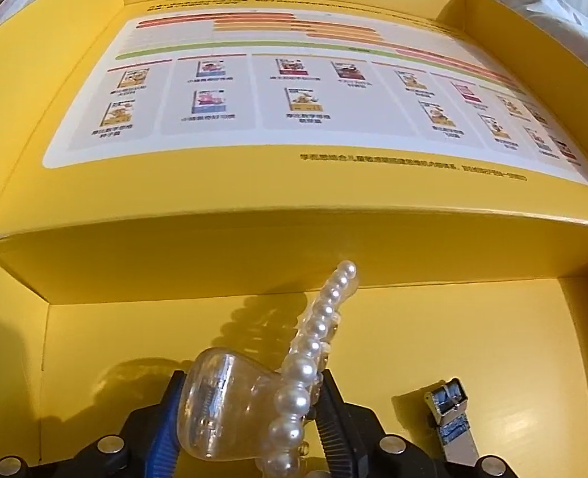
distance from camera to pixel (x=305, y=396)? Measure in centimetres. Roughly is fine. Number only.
9
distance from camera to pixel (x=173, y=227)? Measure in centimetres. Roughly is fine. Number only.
10
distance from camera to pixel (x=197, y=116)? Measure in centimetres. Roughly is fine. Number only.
12
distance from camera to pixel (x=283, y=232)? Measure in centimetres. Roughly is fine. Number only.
11
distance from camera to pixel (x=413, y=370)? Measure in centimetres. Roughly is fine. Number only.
13
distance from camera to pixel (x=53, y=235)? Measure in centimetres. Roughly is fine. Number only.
9
